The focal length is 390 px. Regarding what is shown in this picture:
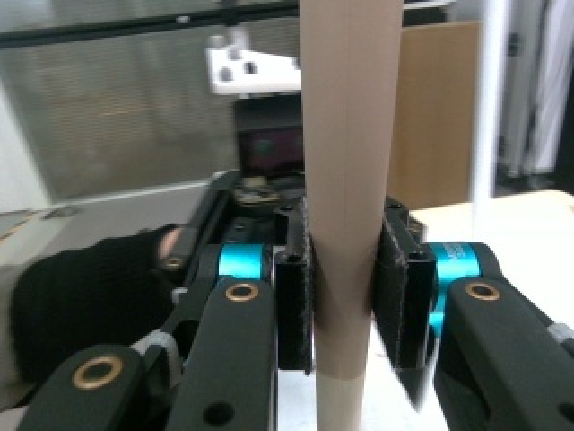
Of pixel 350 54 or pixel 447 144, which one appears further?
pixel 447 144

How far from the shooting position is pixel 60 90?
2.489 metres

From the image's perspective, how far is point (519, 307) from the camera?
0.065 meters

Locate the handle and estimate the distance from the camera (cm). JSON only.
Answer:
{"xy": [348, 135], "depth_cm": 7.6}

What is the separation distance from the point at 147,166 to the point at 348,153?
9.418ft

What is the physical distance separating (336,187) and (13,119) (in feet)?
10.012

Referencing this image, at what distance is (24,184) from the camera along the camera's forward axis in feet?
8.778

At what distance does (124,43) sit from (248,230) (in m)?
2.690

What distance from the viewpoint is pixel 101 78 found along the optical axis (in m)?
2.491

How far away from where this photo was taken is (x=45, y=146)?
102.93 inches

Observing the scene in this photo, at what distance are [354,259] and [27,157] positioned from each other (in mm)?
3075

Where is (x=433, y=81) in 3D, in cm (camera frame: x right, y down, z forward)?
(63.1, -57.6, 165.9)

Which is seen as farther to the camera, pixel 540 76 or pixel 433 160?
pixel 433 160

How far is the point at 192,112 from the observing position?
264.8cm

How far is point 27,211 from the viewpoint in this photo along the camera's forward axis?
2.751 m

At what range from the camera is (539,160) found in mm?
1361

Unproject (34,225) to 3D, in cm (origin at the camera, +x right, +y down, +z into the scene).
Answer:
(-162.5, 6.4, 254.6)
